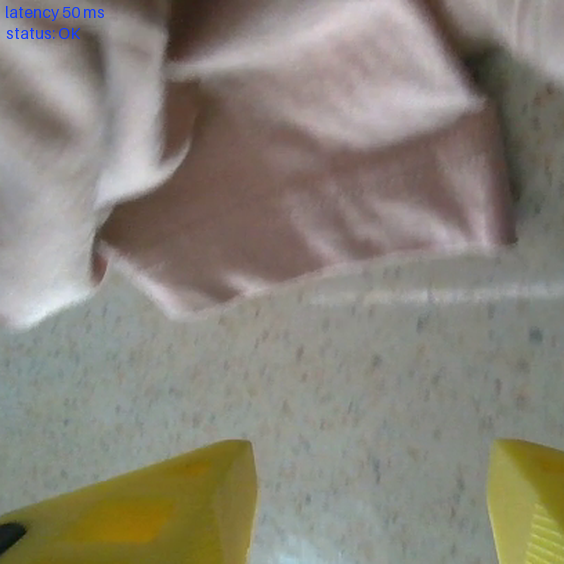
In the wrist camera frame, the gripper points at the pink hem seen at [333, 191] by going up.
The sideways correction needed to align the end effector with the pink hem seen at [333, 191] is 0.009 meters to the left.
